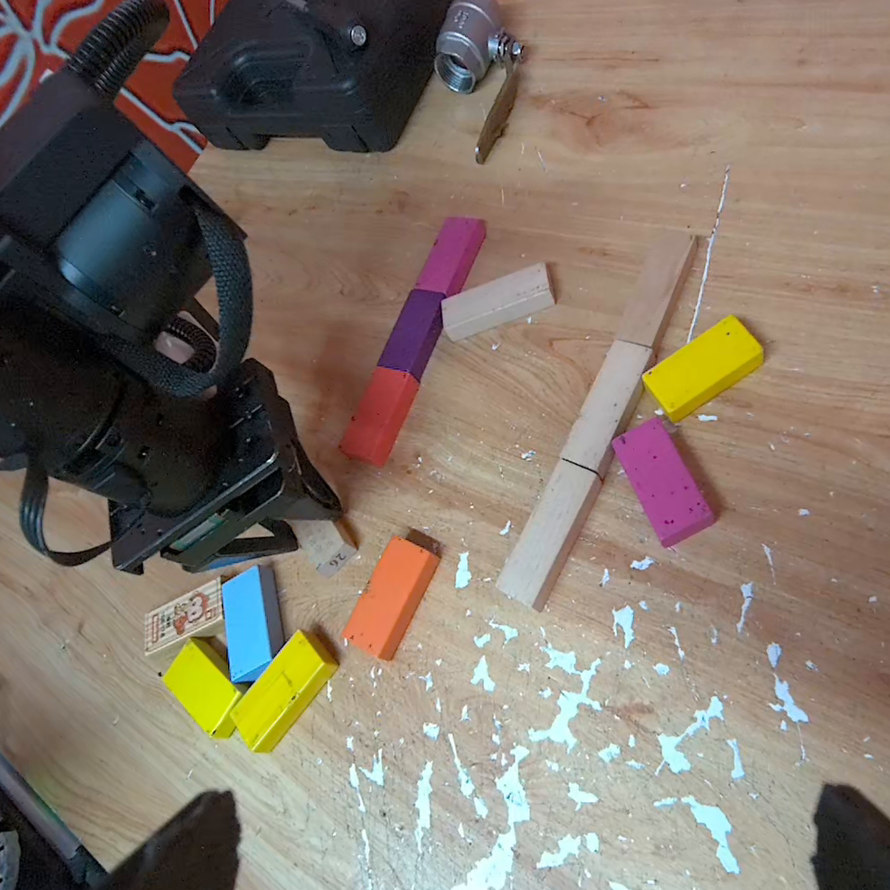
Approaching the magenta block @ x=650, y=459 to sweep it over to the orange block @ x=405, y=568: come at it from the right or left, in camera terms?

right

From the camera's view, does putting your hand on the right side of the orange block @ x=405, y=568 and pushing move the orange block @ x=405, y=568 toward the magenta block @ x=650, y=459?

no

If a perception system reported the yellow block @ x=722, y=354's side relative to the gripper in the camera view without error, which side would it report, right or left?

right

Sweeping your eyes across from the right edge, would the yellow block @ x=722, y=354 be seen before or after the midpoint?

before

